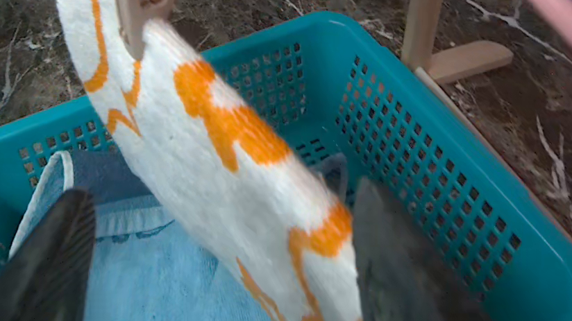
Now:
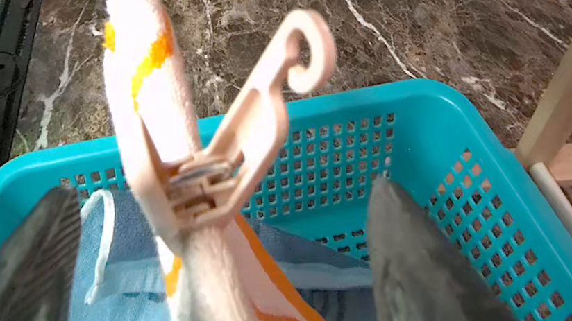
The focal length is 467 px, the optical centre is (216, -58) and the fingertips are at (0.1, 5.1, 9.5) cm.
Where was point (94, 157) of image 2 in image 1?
[48, 123]
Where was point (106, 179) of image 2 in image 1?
[61, 143]
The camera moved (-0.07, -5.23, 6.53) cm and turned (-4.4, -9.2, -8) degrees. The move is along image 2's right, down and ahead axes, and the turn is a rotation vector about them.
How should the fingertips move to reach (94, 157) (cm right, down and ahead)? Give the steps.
In image 1: (48, 123)
Lens distortion: small
With the camera's turn undone = (48, 123) rotated by (4.4, 9.2, 8) degrees = (112, 58)
Parallax in y = 58 − 157 = -99 px
Pixels from centre = 58 − (-58) = 116 px
Depth = (focal length × move down − pixels from centre × move ahead) / parallax = (467 × (-5.23) − 116 × 6.53) / (-99) = (-2442.41 − 757.48) / (-99) = -3199.89 / (-99) = 32.3 cm
Right of the camera ≈ -8.4 cm
Down from the camera ≈ 13.9 cm
Offset = (right, down, depth) − fingertips = (-8.4, 13.9, 32.3) − (0.1, 5.1, 9.5) = (-8.5, 8.8, 22.8) cm
Between the fingers? no
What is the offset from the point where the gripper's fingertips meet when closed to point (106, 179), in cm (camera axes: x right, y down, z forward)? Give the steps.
In image 1: (61, 143)
Lens distortion: small
With the camera's turn undone = (61, 143) rotated by (4.4, 9.2, 8) degrees = (122, 78)
Parallax in y = 78 − 179 = -101 px
Pixels from centre = 78 − (-58) = 136 px
Depth = (focal length × move down − pixels from centre × move ahead) / parallax = (467 × (-5.23) − 136 × 6.53) / (-101) = (-2442.41 − 888.08) / (-101) = -3330.49 / (-101) = 33.0 cm
Right of the camera ≈ -7.8 cm
Down from the camera ≈ 15.7 cm
Offset = (right, down, depth) − fingertips = (-7.8, 15.7, 33.0) − (0.1, 5.1, 9.5) = (-7.9, 10.6, 23.5) cm
Between the fingers? no
